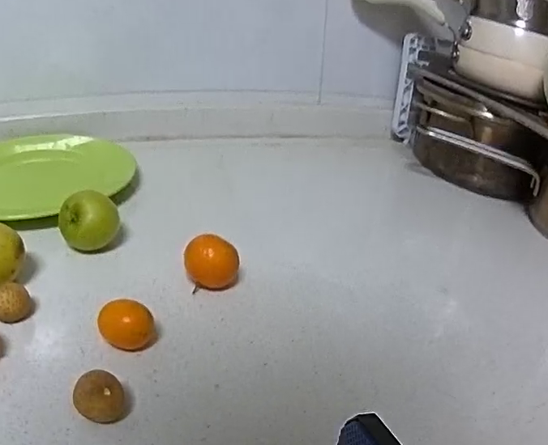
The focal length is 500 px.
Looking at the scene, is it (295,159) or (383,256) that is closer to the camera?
(383,256)

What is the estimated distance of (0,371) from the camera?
25.5 cm

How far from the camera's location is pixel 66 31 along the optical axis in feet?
1.774

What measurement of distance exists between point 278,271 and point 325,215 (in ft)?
0.387

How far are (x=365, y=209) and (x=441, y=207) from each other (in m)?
0.110

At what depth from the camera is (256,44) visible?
2.093 feet

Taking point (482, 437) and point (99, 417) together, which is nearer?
point (99, 417)

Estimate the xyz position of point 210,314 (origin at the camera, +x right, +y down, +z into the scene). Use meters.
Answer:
(-0.043, 0.063, 0.337)

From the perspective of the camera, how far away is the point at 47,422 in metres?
0.231

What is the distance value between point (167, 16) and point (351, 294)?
411 millimetres

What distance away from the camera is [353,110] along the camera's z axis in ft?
2.355

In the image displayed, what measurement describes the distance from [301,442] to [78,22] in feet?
1.728

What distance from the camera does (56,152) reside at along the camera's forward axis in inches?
21.32

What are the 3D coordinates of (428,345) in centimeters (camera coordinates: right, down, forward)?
(11.5, 8.4, 34.3)

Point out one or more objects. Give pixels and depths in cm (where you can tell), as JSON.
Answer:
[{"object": "empty green plate", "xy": [34, 177], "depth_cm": 48.9}, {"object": "green apple", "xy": [89, 219], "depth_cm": 36.2}, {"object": "pot rack", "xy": [523, 133]}]

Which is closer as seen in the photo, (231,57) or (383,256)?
(383,256)

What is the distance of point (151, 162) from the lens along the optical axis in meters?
0.567

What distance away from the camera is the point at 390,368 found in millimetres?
314
